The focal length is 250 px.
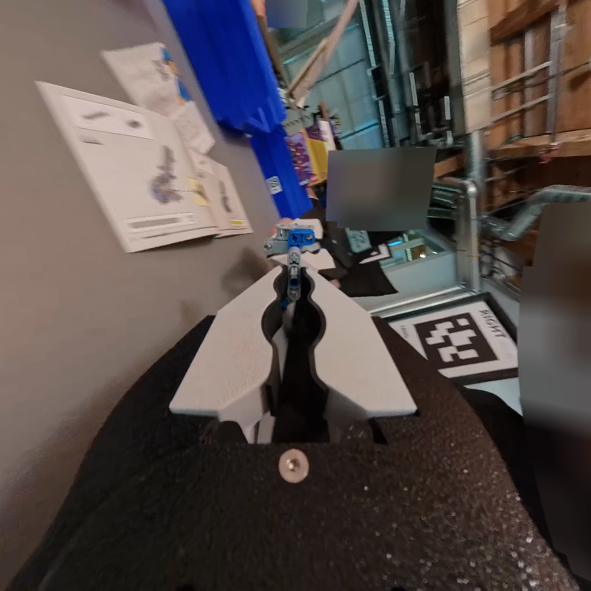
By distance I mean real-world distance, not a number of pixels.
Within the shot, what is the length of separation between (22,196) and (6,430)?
4.10 inches

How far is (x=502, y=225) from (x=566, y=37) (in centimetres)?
175.1

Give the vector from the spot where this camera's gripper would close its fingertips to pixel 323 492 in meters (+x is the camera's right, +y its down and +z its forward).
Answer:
(0.005, 0.051, -0.106)

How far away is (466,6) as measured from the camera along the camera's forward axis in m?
2.472

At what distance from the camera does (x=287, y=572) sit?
38 millimetres

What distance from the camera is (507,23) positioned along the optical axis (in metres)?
2.548

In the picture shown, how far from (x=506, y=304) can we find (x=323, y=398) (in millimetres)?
4264

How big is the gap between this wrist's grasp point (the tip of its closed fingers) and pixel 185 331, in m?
0.108

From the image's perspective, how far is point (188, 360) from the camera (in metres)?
0.078

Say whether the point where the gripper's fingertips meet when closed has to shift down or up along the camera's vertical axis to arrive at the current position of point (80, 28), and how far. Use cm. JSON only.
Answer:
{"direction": "up", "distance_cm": 18.6}

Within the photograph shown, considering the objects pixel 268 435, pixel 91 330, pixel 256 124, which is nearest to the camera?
pixel 91 330

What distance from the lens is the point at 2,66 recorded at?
0.418 feet

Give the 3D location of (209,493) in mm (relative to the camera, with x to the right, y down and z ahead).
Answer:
(-16, 37, 46)

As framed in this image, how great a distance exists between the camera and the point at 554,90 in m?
2.334

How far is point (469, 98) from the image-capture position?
2.805 metres

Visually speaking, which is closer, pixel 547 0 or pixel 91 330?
pixel 91 330

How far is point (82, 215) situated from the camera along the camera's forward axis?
0.145m

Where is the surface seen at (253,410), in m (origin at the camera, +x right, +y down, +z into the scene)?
(-0.012, 0.032, 0.069)

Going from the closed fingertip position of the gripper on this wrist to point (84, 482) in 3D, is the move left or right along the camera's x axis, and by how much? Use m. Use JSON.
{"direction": "left", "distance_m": 0.043}

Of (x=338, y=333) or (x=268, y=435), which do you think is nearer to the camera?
(x=338, y=333)

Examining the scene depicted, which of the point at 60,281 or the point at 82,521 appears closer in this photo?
the point at 82,521

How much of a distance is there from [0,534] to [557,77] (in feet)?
12.914

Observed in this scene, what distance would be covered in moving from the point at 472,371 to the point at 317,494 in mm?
715

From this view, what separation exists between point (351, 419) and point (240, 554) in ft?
0.120

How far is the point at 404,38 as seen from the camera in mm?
4197

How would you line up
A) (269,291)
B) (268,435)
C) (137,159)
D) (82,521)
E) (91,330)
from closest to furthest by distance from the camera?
(82,521), (269,291), (91,330), (137,159), (268,435)

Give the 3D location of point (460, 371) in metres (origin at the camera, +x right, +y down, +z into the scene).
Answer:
(0.408, 0.187, 0.615)
